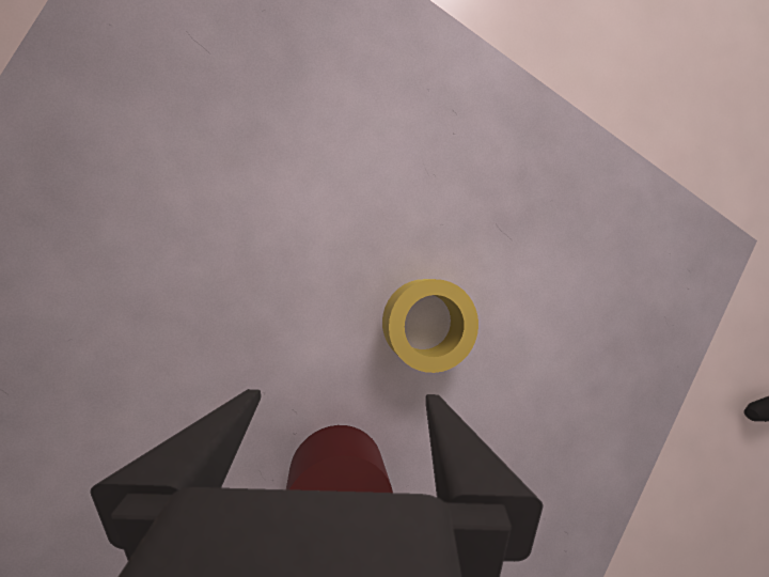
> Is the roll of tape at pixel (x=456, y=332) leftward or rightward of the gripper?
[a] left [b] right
[b] right
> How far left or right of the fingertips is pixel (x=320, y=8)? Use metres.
0.019 metres to the left
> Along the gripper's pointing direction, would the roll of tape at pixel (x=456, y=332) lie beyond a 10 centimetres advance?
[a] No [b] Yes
[a] No
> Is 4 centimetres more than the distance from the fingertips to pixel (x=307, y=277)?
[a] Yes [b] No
[b] No
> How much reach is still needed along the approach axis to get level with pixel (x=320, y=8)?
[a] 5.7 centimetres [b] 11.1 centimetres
[b] 11.1 centimetres
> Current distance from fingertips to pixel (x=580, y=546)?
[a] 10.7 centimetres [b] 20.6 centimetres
[b] 20.6 centimetres
